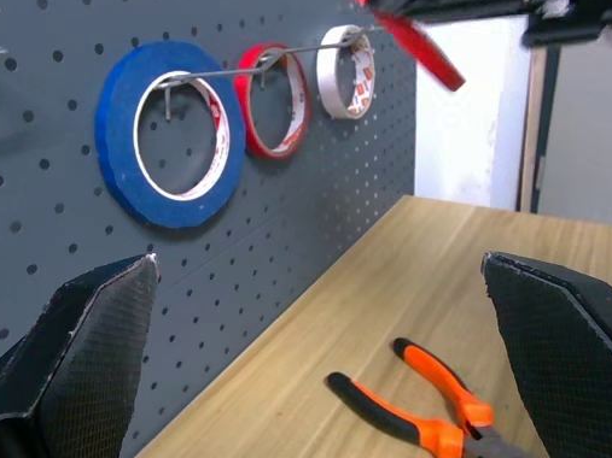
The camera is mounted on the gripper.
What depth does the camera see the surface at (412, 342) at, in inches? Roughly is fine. I'd estimate 15 in.
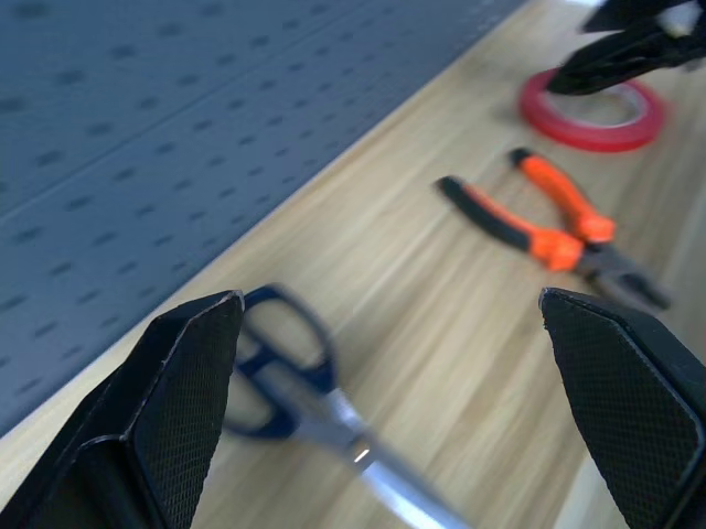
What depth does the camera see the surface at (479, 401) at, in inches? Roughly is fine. I'd estimate 9 in.
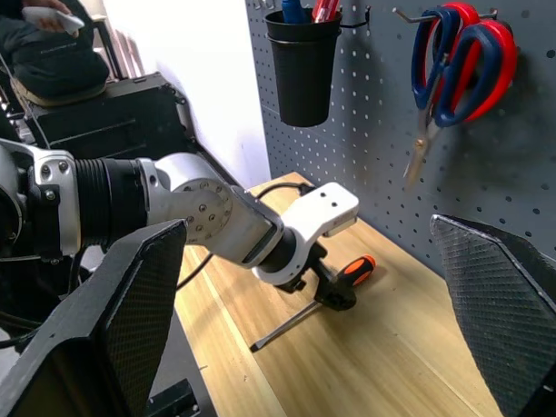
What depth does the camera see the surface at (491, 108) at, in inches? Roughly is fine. I'd estimate 12 in.
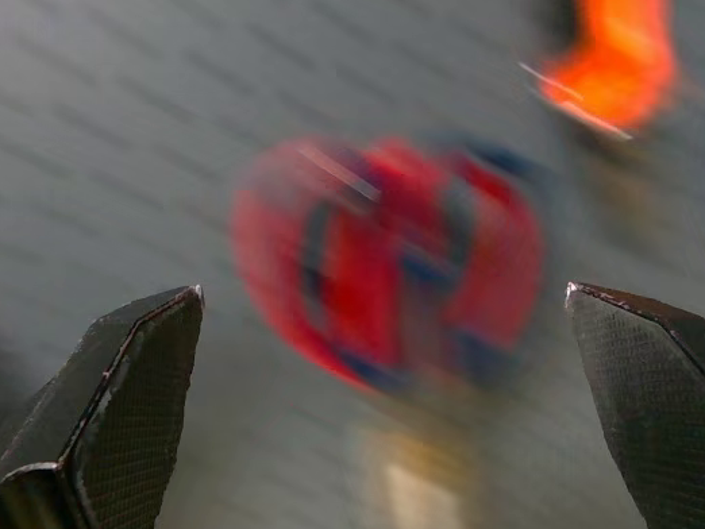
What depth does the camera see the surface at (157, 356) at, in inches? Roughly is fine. I'd estimate 3 in.
